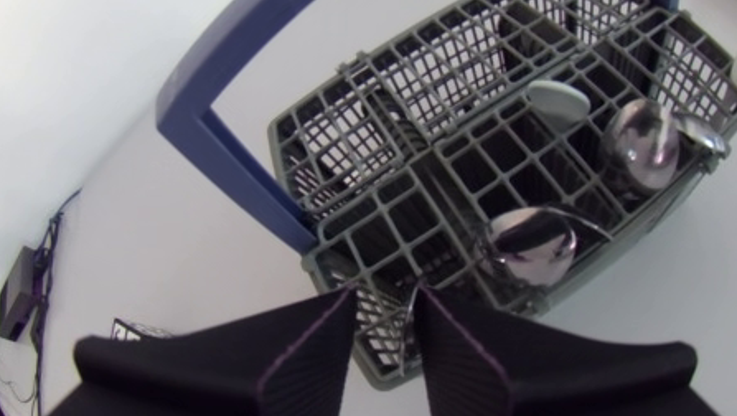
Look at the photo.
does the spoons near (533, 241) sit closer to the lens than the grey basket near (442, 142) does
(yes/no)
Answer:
Yes.
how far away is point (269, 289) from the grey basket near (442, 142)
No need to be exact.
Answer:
Around 22 centimetres.
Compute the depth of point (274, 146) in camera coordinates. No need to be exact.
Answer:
Around 19 centimetres.
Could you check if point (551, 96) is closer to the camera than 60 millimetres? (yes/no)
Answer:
No.
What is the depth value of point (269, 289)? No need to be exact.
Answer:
Around 30 centimetres.
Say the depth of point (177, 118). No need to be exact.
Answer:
Around 9 centimetres.
